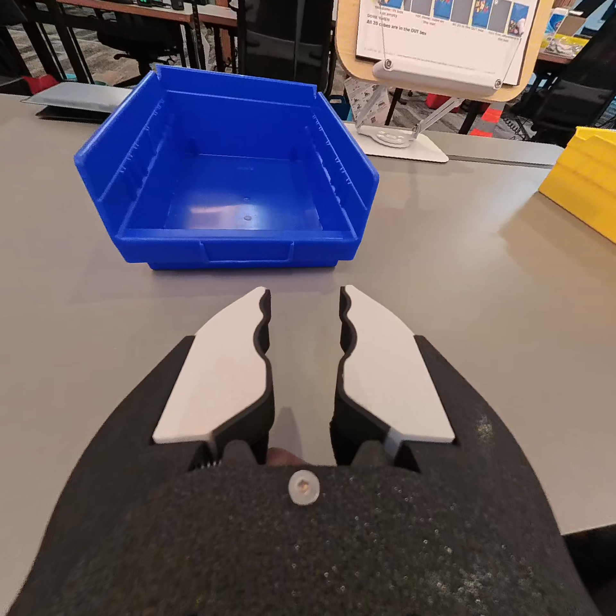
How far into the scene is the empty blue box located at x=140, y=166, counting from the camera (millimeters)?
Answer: 249
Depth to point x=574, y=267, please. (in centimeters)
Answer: 34.4
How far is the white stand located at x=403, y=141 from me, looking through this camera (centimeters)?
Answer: 54.5
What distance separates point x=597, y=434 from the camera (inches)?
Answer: 7.9
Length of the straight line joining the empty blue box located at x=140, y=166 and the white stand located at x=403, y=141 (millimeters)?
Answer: 516
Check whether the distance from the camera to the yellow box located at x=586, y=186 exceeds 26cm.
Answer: yep
